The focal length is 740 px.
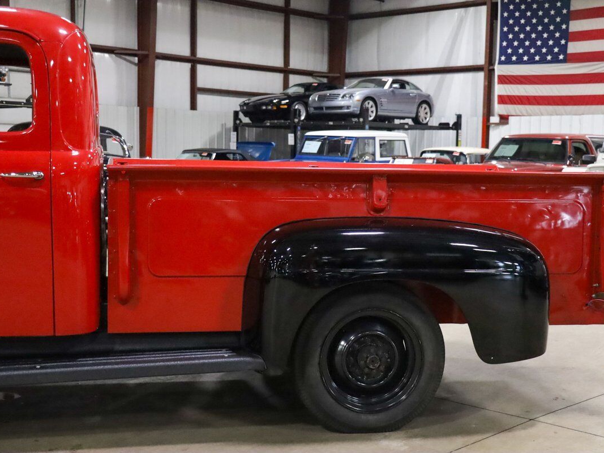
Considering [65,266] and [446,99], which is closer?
[65,266]

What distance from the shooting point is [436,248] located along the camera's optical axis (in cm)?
320

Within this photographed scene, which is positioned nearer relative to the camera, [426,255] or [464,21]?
[426,255]

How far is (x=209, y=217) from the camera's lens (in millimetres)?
3233

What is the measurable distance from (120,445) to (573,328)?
3.85 metres

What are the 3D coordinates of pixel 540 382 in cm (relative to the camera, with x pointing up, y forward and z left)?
(-93, 440, -143)

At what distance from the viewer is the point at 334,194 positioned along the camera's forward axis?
3.33 meters

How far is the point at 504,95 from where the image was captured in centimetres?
1900

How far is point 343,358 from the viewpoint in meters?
3.35

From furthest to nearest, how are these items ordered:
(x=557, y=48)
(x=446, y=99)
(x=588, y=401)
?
(x=446, y=99) > (x=557, y=48) > (x=588, y=401)

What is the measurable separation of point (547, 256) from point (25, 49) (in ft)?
8.38

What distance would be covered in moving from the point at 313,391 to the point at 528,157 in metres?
9.93

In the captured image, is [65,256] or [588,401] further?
[588,401]

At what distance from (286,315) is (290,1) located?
67.4 ft

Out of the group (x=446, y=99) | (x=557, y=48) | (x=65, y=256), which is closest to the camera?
(x=65, y=256)

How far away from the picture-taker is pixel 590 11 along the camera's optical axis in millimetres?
17393

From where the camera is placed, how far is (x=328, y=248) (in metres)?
3.13

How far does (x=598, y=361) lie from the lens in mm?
4866

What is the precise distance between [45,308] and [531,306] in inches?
83.3

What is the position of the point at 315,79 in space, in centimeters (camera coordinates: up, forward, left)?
(466, 2340, -41)

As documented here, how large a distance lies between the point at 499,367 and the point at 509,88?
605 inches

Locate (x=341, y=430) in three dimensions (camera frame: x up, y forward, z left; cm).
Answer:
(-95, 341, -18)

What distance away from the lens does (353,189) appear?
3344 mm
